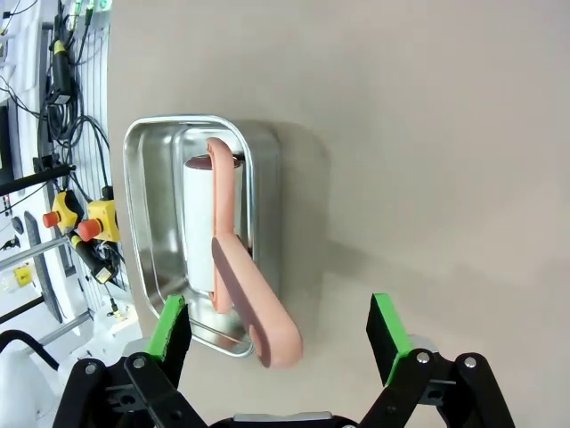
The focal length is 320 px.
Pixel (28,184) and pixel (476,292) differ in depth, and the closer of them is pixel (476,292).
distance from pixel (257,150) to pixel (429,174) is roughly one hundred nine millimetres
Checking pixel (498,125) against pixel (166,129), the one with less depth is pixel (498,125).
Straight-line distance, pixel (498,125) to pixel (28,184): seven hundred thirty-six millimetres.
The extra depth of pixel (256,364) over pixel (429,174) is one hundred thirty millimetres.
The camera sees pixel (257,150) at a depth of one hundred ninety-six millimetres.
